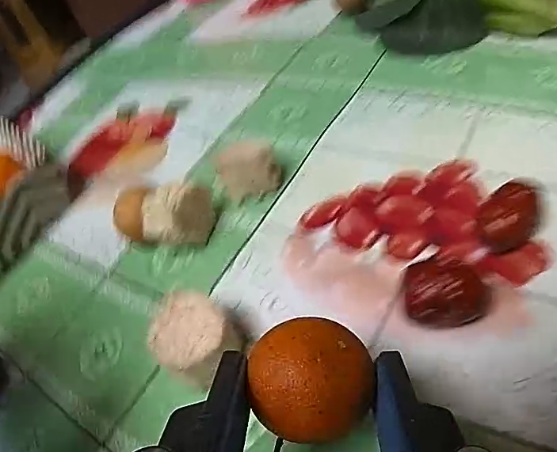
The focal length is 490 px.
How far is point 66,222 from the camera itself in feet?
0.84

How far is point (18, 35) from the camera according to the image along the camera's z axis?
193.8 cm

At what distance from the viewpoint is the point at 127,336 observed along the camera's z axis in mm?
185

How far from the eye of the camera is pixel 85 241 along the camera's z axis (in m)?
0.24

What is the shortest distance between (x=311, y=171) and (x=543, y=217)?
0.10 m

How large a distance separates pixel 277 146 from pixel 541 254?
0.438 ft

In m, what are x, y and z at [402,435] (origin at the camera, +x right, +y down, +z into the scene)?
(0.023, 0.040, 0.085)

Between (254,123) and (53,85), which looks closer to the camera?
(254,123)

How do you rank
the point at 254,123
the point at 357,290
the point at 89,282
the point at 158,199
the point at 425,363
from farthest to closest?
1. the point at 254,123
2. the point at 89,282
3. the point at 158,199
4. the point at 357,290
5. the point at 425,363

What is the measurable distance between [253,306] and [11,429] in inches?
4.52

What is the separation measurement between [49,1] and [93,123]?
1917 millimetres

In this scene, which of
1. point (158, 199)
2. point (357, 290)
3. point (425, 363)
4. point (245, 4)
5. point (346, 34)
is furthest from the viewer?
point (245, 4)

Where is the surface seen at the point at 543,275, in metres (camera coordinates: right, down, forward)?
(0.087, 0.016, 0.143)

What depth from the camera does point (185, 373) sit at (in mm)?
148

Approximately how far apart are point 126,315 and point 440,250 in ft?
0.41

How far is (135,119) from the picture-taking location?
31.1 cm

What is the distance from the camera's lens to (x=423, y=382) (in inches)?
5.29

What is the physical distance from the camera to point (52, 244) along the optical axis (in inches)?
9.70

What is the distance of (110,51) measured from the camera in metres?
0.44

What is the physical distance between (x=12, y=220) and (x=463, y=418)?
0.23m

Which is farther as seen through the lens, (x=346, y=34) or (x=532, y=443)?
(x=346, y=34)

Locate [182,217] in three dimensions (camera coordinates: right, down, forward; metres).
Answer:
(-0.038, -0.004, 0.192)

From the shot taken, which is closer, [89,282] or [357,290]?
[357,290]
